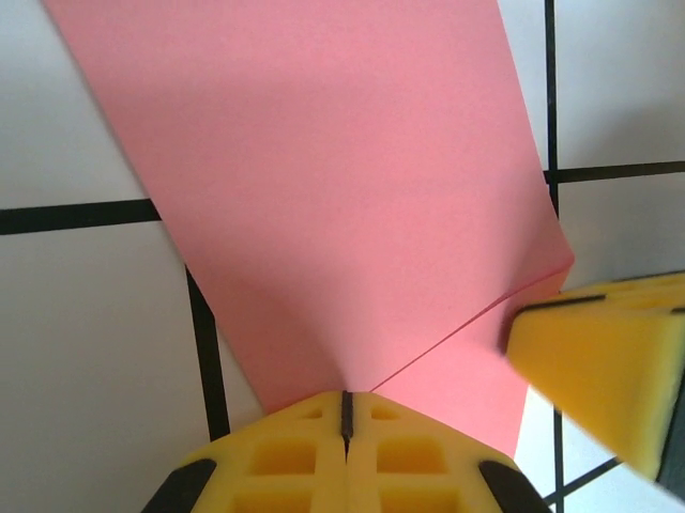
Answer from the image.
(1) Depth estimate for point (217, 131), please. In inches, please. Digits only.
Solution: 3.1
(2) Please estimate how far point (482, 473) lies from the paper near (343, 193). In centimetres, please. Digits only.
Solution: 5.8
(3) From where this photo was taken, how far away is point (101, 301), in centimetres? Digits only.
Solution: 7.2
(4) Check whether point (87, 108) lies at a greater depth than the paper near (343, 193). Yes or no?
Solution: no
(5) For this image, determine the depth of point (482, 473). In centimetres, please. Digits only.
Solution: 6.1
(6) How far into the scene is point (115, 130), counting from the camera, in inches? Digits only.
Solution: 2.8
